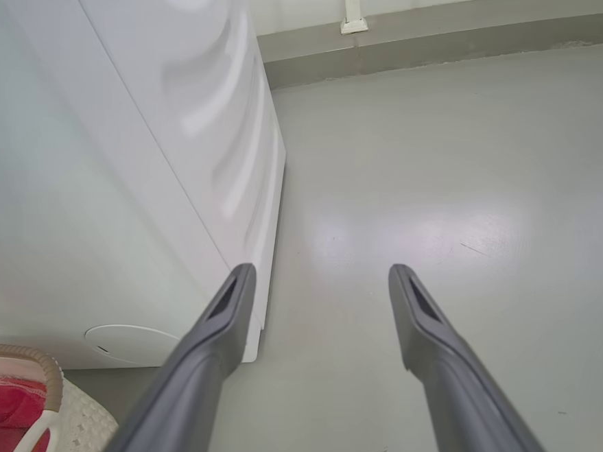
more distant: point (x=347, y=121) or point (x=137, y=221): point (x=347, y=121)
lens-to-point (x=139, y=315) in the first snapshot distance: 30.8 cm
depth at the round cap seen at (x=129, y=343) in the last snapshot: 35.6 cm
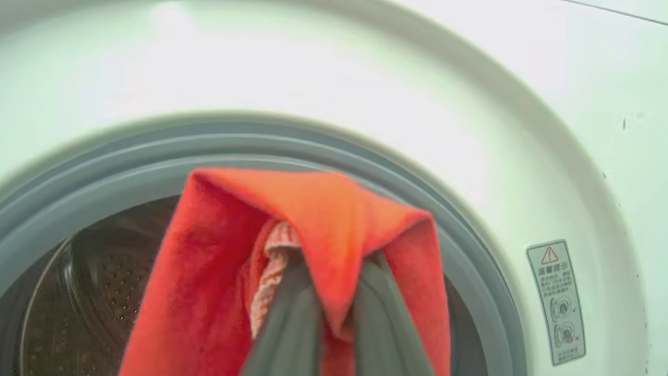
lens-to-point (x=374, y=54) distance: 16.1 cm
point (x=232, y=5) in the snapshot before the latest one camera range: 41.7 cm
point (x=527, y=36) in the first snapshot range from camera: 76.9 cm
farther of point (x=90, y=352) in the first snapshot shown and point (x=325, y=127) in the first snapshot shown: point (x=325, y=127) in the first snapshot shown
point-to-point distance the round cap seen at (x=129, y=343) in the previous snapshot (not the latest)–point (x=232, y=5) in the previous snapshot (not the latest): 41.7 cm
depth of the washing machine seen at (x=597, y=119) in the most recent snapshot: 17.8 cm
